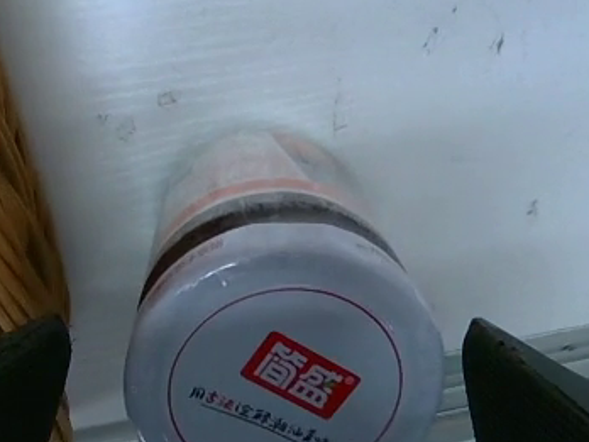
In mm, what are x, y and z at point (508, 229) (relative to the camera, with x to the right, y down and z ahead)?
(72, 3, 223)

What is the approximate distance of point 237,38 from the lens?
192mm

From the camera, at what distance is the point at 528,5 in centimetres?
19.9

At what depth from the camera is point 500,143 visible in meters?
0.212

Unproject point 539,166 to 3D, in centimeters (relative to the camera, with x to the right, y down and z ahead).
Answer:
(7.9, -1.7, 21.6)

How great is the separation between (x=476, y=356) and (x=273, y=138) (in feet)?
0.292

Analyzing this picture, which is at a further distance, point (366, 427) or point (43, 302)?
point (43, 302)

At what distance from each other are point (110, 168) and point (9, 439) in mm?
100

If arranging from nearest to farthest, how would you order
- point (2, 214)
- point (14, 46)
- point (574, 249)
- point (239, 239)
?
point (239, 239)
point (2, 214)
point (14, 46)
point (574, 249)

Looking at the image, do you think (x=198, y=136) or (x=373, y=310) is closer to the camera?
(x=373, y=310)

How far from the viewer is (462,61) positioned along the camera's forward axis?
0.663ft

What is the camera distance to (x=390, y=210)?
0.216 meters

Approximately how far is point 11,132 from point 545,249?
17.3cm

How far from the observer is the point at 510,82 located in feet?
0.675

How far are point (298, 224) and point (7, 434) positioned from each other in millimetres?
65

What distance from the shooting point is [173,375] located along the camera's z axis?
119 millimetres

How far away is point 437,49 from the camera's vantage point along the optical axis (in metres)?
0.200

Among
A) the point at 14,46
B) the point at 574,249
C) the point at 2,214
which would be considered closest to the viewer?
the point at 2,214

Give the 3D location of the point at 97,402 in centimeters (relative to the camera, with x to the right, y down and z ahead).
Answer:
(-6.9, 6.3, 22.7)

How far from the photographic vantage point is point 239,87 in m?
0.197

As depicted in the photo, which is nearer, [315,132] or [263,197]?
[263,197]

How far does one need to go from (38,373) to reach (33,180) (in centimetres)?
7.6

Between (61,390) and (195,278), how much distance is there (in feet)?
0.171
